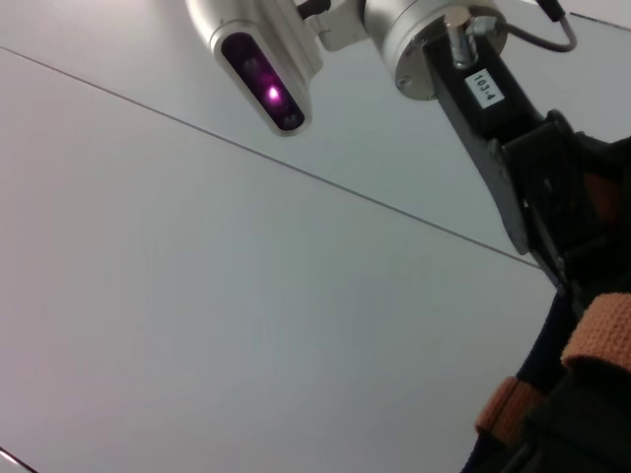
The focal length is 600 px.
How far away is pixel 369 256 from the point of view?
0.571m

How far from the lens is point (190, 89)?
0.708 meters

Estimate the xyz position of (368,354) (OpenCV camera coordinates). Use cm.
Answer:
(5.1, 10.0, 51.9)

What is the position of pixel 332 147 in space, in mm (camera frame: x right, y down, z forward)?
(25, -99, 647)

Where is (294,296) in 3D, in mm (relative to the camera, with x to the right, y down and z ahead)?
(-14, 53, 553)

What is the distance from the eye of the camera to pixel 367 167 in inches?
24.78

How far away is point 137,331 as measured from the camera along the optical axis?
54.3 centimetres

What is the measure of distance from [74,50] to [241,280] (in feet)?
1.336

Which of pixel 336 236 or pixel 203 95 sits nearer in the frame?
pixel 336 236

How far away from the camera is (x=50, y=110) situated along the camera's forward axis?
0.704 meters

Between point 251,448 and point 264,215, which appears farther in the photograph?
point 264,215

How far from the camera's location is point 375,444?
1.570ft

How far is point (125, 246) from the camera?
1.950 ft

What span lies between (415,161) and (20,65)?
50.2cm

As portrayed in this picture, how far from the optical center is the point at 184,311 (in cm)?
55.1

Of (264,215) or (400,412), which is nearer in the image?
(400,412)

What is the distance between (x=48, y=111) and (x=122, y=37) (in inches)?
5.53

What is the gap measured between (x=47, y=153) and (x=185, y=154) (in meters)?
0.155

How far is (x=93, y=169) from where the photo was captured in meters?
0.651

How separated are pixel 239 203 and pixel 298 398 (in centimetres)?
21.3

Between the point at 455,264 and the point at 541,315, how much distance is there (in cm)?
8.6

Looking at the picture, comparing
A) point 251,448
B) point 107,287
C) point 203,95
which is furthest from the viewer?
point 203,95

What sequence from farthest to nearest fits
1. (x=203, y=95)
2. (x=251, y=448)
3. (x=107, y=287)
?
(x=203, y=95), (x=107, y=287), (x=251, y=448)
